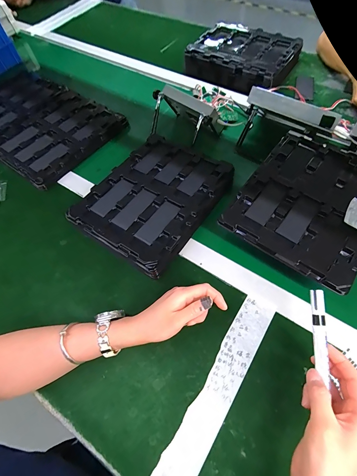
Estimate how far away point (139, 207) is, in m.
0.479
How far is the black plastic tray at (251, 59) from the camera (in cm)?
73.6
